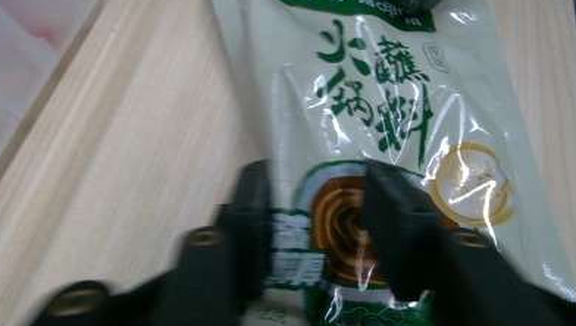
Of point column 75, row 163 and point column 268, row 213, which lies nearer to the camera?
Answer:
That's point column 268, row 213.
For this image, determine the depth of point column 169, row 172. Measure in centimeters.
Answer:
11.8cm or so.
Between point column 94, row 219 and point column 49, row 197, how far is it in centimeters?
Answer:
About 2.0cm, straight-line.
What's the distance from my viewpoint to point column 75, row 75 in centimeters?
Answer:
Close to 13.5cm.
